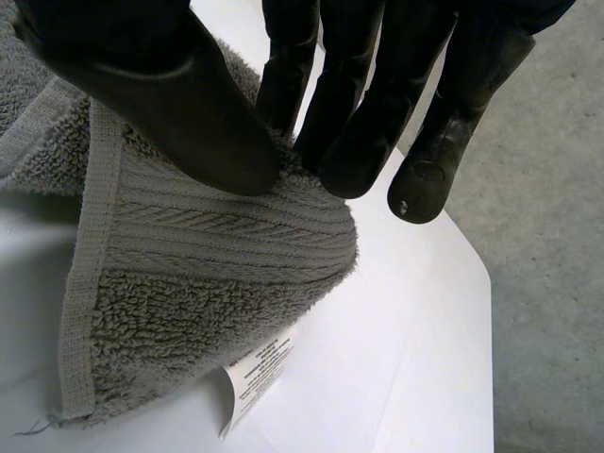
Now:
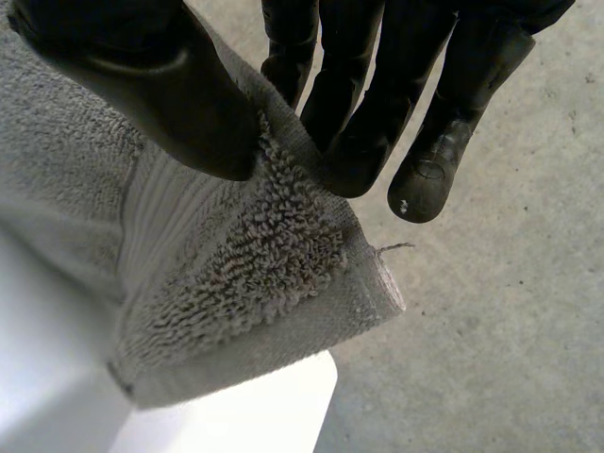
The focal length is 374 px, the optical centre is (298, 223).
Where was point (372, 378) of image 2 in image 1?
[533, 285]
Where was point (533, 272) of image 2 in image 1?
out of view
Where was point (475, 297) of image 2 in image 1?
out of view
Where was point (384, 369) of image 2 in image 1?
[552, 273]
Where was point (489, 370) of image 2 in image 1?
out of view
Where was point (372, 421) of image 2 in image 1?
[526, 335]
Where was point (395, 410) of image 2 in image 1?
[562, 323]
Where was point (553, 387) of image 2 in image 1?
out of view
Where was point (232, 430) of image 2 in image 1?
[418, 323]
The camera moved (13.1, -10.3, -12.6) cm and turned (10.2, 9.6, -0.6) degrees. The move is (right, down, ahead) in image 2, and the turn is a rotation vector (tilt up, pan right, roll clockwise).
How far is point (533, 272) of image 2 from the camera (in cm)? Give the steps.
Same point in image 1: out of view, so can't triangulate
Depth by eye: about 64.9 cm
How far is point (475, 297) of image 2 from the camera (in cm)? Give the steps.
Same point in image 1: out of view, so can't triangulate
Depth by eye: about 68.4 cm
